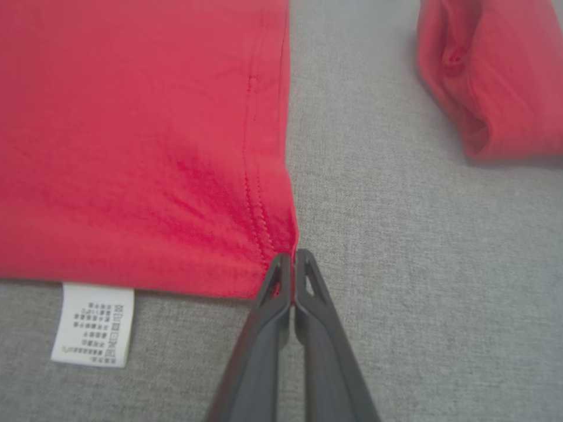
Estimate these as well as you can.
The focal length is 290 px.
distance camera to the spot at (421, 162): 16 cm
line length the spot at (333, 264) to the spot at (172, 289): 6 cm
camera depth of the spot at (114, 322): 10 cm
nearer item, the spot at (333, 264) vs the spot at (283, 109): The spot at (333, 264)
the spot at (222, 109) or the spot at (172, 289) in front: The spot at (172, 289)
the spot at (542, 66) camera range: 16 cm
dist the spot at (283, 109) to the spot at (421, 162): 8 cm
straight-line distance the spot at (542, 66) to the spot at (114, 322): 24 cm
